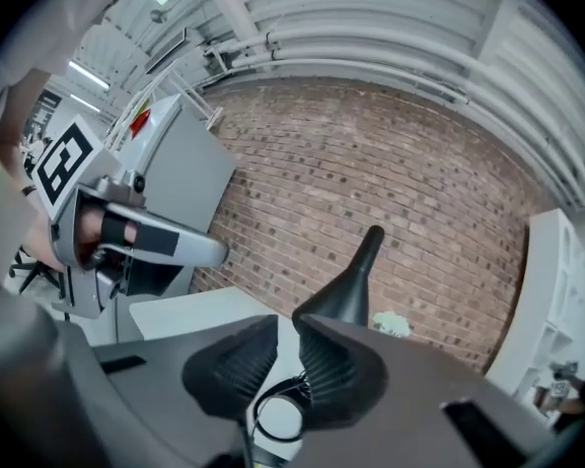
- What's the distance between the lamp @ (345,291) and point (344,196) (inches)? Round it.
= 25
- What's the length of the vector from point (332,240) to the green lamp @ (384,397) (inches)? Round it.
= not found
